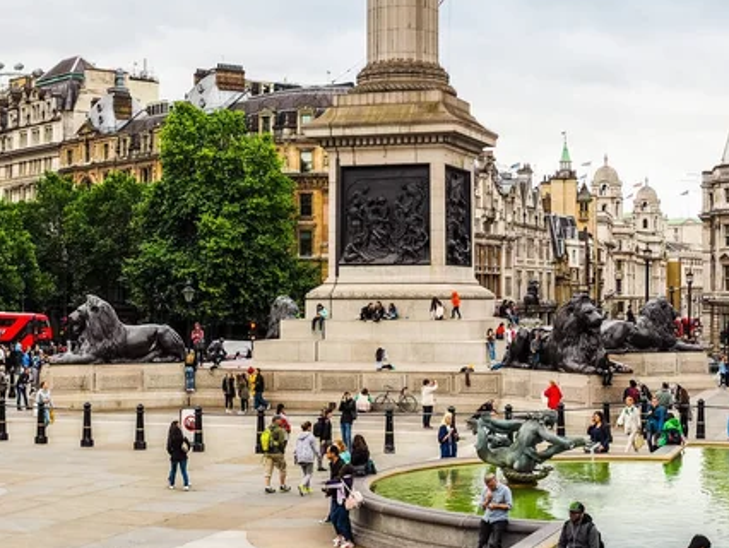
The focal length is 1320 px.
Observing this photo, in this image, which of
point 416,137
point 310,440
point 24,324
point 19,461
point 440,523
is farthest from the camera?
point 24,324

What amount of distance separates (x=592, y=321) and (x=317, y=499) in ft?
51.4

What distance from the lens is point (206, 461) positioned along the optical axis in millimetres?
27425

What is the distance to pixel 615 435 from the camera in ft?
102

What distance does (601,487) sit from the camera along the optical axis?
21.1 m

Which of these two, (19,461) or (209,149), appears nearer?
(19,461)

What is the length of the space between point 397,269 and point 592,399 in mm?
8894

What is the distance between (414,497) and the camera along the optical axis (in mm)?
20000

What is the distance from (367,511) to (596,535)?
529 centimetres

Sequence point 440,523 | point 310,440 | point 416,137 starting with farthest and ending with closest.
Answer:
point 416,137 > point 310,440 > point 440,523

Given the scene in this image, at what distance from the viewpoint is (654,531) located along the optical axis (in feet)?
56.5

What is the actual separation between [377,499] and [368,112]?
82.3 feet

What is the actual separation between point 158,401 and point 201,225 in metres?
36.5

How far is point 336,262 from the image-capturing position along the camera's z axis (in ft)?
140

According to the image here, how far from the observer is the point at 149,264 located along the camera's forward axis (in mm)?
77784

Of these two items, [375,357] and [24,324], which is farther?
[24,324]

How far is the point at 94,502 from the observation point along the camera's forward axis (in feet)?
72.0

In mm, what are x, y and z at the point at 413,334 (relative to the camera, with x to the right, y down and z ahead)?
(1486, 1851, 40307)

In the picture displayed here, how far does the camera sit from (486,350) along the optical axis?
40030mm

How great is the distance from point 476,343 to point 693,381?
730 cm

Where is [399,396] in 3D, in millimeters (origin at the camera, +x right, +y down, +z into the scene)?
(986, 3440, 37173)

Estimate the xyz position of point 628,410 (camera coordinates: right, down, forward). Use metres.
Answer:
(5.66, 2.91, 28.31)
